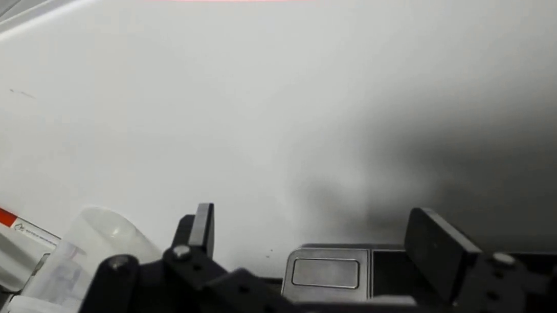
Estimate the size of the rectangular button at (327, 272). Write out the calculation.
True size ≈ 5.8 cm
Opposite edges: (293, 271), (358, 274)
Size in pixels = √((358 - 293)² + (274 - 271)²) = 65 px
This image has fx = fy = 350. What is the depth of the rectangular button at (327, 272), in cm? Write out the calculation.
Distance = focal length × true size / size in pixels = 350 × 5.8 / 65 = 31.2 cm
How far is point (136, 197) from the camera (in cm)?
38.0
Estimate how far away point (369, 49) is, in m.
0.192
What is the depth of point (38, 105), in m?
0.298
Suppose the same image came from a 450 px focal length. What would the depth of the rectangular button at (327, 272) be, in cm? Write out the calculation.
Distance = focal length × true size / size in pixels = 450 × 5.8 / 65 = 40.2 cm
